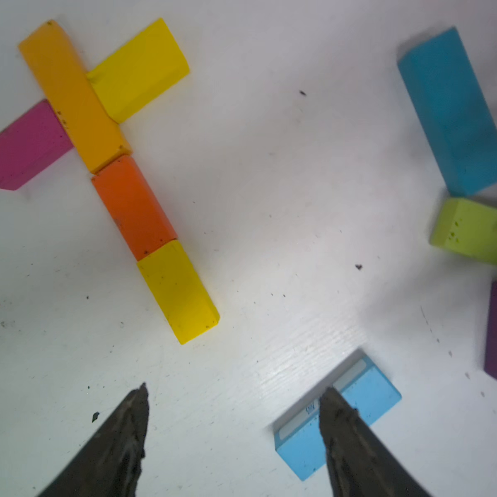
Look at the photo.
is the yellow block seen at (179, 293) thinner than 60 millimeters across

Yep.

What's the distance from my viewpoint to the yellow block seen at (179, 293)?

186 millimeters.

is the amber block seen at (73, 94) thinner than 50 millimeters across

Yep.

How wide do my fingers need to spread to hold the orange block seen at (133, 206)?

31 millimeters.

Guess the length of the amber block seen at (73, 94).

93 millimeters.

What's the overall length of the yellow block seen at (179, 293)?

60 millimeters.

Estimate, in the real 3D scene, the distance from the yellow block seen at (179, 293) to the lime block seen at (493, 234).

198 millimeters.

